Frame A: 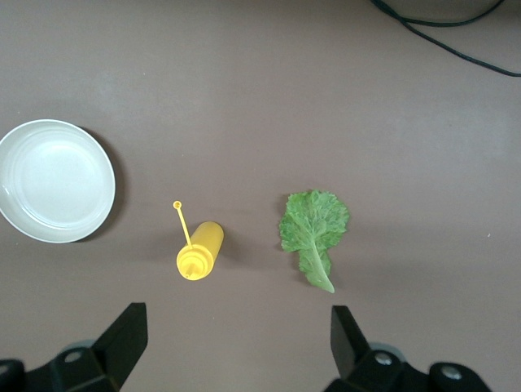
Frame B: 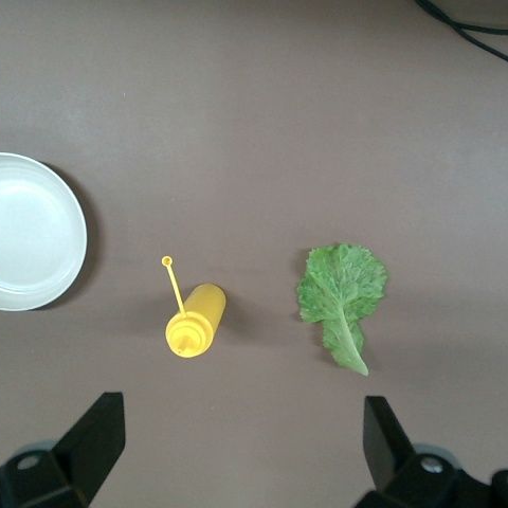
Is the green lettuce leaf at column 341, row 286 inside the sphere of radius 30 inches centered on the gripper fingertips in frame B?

yes

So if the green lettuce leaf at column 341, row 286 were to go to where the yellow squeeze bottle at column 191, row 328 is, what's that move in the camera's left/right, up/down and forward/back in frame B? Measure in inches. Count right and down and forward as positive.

(-7, +1, -5)

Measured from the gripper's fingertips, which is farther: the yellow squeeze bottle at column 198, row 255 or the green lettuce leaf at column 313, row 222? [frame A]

green lettuce leaf

